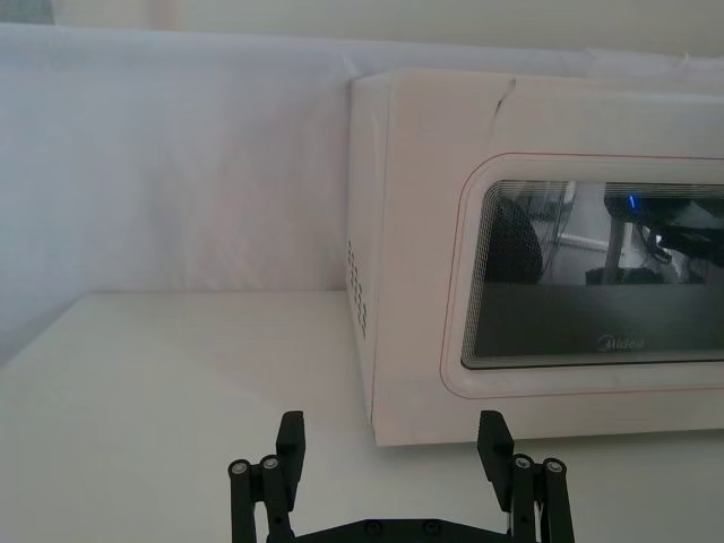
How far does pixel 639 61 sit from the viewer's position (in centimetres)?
52.3

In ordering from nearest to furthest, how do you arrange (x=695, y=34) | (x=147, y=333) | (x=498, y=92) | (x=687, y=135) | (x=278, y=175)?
(x=498, y=92)
(x=687, y=135)
(x=147, y=333)
(x=278, y=175)
(x=695, y=34)

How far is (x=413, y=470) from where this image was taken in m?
0.327

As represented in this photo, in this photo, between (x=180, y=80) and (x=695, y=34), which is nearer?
(x=180, y=80)

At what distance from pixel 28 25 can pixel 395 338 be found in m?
0.487

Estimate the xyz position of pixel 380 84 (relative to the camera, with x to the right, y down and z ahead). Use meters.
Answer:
(0.009, -0.111, 0.264)

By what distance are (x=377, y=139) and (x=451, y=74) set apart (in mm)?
68

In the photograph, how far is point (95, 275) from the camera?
0.540 m

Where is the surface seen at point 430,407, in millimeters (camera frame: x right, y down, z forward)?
(43, 91, 299)

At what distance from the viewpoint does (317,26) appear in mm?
543

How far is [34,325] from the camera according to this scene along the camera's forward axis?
21.66 inches

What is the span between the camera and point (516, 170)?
0.794ft

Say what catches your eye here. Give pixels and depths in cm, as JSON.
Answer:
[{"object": "white cloth-draped wall", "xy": [171, 170], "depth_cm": 50.6}]

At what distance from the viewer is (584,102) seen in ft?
0.763

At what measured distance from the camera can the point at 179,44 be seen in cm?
46.1

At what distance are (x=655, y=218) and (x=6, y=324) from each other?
0.688m

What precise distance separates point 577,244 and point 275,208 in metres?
0.357
